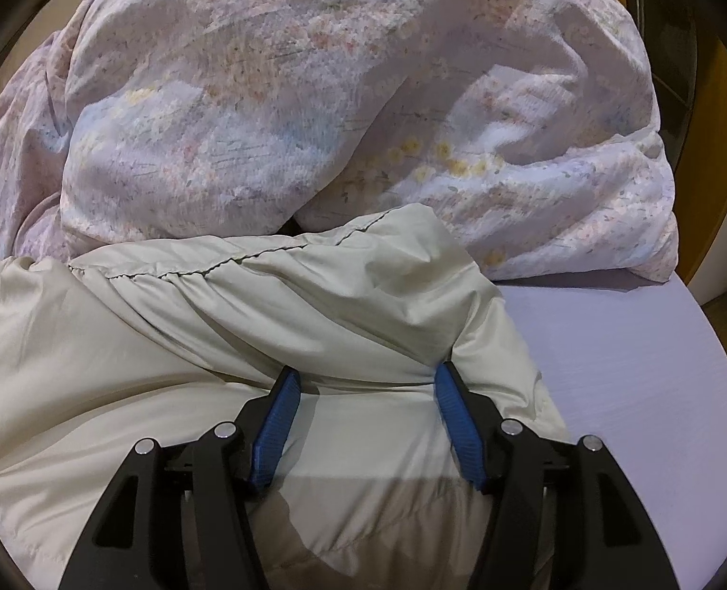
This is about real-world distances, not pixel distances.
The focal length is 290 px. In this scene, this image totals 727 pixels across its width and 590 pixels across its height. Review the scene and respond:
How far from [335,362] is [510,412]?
0.229 feet

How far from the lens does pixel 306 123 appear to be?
0.124 m

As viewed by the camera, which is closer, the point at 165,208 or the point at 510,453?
the point at 510,453

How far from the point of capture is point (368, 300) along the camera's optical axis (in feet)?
0.336

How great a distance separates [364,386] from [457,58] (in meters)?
0.170

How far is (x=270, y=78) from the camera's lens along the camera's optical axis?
0.109 meters

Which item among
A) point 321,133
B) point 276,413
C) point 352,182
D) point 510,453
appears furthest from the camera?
point 352,182

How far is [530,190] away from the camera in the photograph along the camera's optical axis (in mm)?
136

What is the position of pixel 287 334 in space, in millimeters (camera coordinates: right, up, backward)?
(-28, -15, -106)

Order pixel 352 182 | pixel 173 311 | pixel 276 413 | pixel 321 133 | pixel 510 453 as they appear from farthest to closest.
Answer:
pixel 352 182 > pixel 321 133 > pixel 173 311 > pixel 276 413 > pixel 510 453

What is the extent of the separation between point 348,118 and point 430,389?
0.130m

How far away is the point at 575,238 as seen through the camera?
0.504 ft

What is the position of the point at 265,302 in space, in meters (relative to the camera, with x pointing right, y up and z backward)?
(-0.037, -0.003, -0.105)

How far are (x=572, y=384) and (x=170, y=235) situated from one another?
25.7 cm

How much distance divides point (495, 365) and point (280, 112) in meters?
0.151

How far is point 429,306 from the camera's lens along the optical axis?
0.108 meters

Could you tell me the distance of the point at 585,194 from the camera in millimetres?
139

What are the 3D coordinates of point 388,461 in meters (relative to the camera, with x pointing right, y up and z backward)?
(0.009, -0.059, -0.092)

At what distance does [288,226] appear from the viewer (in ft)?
0.545

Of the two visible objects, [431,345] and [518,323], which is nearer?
[431,345]

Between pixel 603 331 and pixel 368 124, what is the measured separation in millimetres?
201

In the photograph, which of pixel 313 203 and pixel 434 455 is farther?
pixel 313 203

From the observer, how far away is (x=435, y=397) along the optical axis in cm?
11.5
